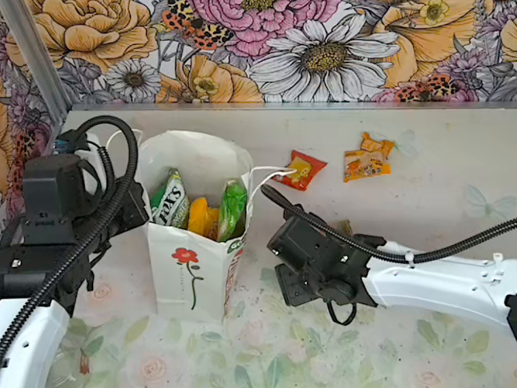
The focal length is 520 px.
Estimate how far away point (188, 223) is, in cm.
83.8
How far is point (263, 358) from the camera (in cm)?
86.0
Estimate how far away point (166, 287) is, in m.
0.818
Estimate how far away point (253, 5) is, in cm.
105.5
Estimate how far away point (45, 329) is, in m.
0.468
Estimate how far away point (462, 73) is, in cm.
121.6
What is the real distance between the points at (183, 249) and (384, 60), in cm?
67.1
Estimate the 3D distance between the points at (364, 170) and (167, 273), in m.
0.476
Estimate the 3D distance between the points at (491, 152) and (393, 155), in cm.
22.9
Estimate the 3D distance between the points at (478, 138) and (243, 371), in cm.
72.0
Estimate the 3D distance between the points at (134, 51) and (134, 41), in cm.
3.0
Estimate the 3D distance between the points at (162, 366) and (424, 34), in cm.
83.8
